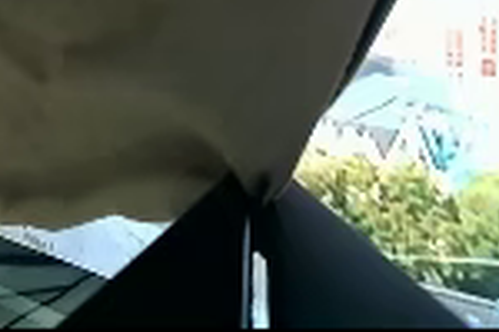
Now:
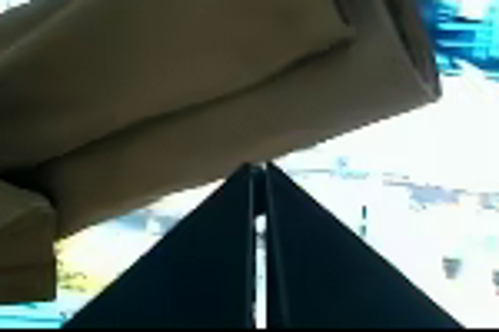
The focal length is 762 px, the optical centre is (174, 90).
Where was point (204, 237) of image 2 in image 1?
on the gripper
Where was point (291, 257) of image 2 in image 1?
on the gripper
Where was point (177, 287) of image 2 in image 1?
on the gripper
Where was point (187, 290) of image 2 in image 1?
on the gripper
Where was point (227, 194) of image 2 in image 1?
on the gripper
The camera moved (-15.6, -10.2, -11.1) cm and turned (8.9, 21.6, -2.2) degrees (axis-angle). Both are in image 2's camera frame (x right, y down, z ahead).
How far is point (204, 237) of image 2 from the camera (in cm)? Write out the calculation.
In image 1: it moves with the camera, so can't triangulate
Estimated depth ≈ 12.6 cm
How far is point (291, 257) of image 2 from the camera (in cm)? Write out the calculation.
In image 1: it moves with the camera, so can't triangulate
Estimated depth ≈ 12.0 cm
